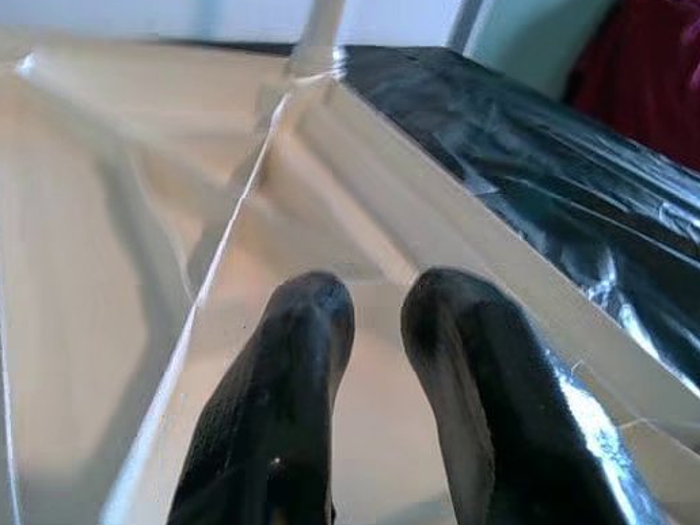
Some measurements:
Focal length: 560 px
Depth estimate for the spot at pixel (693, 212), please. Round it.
I'd estimate 63 centimeters.
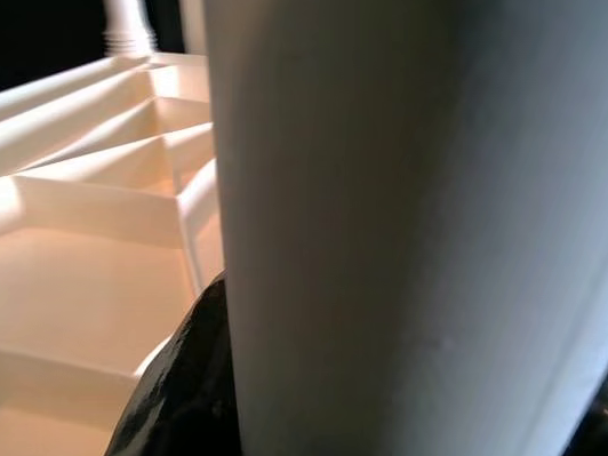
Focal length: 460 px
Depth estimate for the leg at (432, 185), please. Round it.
I'd estimate 5 centimeters.
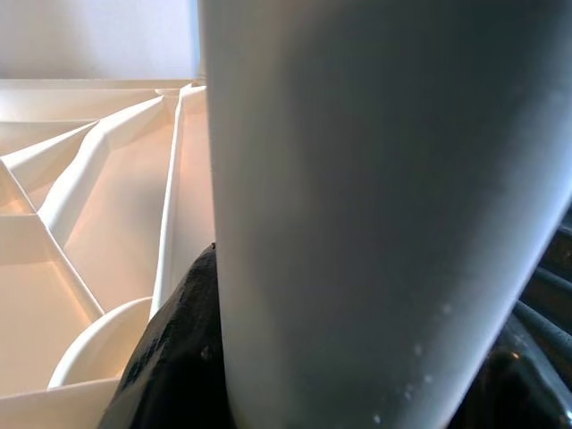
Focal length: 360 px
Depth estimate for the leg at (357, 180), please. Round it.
I'd estimate 5 centimeters.
